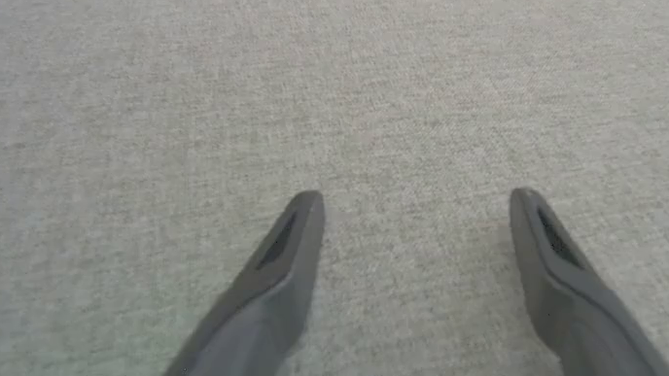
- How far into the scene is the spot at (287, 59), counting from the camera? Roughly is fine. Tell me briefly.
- It's about 149 mm away.
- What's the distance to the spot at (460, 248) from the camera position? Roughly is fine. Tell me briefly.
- The camera is 99 mm from the spot at (460, 248).
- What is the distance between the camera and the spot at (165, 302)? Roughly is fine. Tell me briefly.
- It's roughly 95 mm from the lens.
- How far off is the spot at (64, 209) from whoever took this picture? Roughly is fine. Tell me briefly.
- Maybe 111 mm.
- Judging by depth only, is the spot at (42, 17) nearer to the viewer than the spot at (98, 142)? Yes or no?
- no
